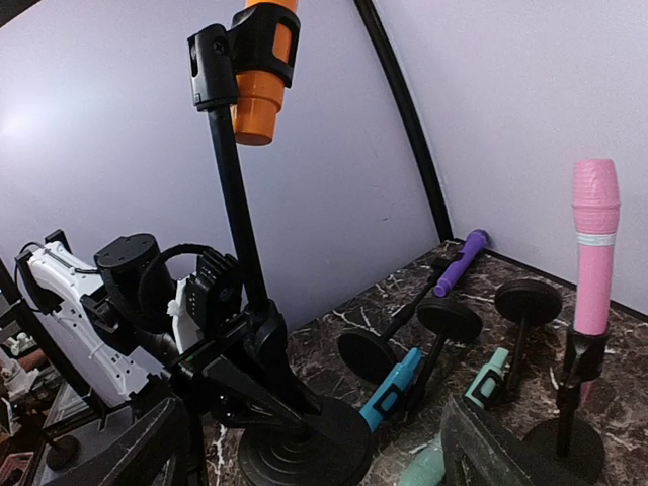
Judging by the picture, is the gripper right of the orange microphone at (261, 88) or left of it?
[A] left
[B] right
[B] right
Taking the orange microphone at (261, 88) as the reference point, is the black stand at (568, 439) to the right or to the left in the picture?
[A] right
[B] left
[A] right
Would the fingertips stop short of the orange microphone at (261, 88) with the gripper advancing 6 centimeters?
[A] Yes
[B] No
[A] Yes
If the orange microphone at (261, 88) were pushed to the black stand at (568, 439), would it move closer to the viewer or farther from the viewer?
[A] farther
[B] closer
[A] farther
Taking the orange microphone at (261, 88) as the starting point, is the black stand at (568, 439) up or down in the frame?
[A] down
[B] up
[A] down
